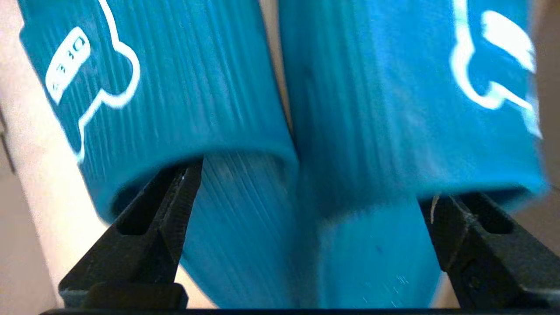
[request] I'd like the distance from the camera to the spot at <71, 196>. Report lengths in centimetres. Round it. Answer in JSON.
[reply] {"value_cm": 20}
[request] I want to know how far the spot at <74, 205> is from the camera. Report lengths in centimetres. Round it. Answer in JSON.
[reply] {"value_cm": 20}
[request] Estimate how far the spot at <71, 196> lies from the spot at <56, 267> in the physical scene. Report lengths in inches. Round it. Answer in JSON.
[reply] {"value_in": 3}
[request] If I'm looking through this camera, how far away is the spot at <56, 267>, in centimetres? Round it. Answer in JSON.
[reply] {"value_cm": 22}
